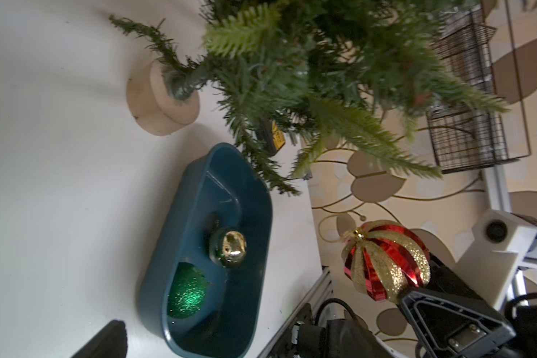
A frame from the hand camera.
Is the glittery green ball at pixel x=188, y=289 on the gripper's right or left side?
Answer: Left
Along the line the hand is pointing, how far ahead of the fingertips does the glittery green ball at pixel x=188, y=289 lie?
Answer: 0.130 metres
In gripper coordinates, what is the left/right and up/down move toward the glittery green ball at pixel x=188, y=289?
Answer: 0.050 metres left, 0.116 metres down
